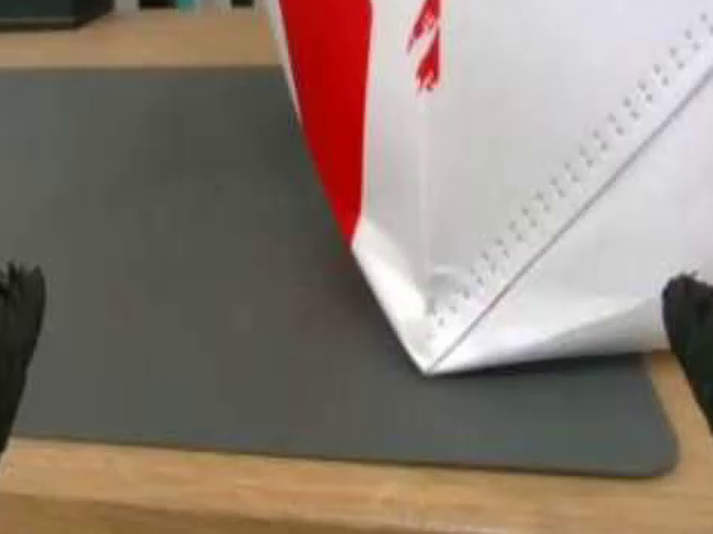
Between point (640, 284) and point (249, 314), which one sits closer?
point (640, 284)

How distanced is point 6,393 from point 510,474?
0.155 m

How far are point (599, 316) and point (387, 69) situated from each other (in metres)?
0.093

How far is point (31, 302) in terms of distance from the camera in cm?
11.7

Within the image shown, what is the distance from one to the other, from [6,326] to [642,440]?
19.0 centimetres

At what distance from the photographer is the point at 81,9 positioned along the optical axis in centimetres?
75.1

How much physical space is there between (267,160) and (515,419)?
0.237 meters

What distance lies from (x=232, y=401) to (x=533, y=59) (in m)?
0.127

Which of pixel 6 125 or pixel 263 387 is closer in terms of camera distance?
pixel 263 387

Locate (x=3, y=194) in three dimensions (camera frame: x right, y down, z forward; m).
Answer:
(-0.196, -0.030, 0.392)

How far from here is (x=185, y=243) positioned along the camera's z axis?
347 mm

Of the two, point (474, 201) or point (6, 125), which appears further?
point (6, 125)

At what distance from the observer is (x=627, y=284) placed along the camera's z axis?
24.4 cm

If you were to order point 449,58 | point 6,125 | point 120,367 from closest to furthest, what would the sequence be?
1. point 449,58
2. point 120,367
3. point 6,125

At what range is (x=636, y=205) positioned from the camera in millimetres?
237

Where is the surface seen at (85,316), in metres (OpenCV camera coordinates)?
(-0.112, 0.015, 0.293)

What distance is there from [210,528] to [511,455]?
0.302 ft

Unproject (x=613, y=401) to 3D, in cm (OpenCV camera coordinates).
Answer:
(8.3, 3.3, 24.7)

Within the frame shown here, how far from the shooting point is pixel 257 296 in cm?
30.8

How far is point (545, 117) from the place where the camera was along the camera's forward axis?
22.7 cm

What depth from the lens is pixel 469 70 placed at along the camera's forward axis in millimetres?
222

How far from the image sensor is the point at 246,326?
0.944 feet

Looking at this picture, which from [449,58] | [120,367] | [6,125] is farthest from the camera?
[6,125]
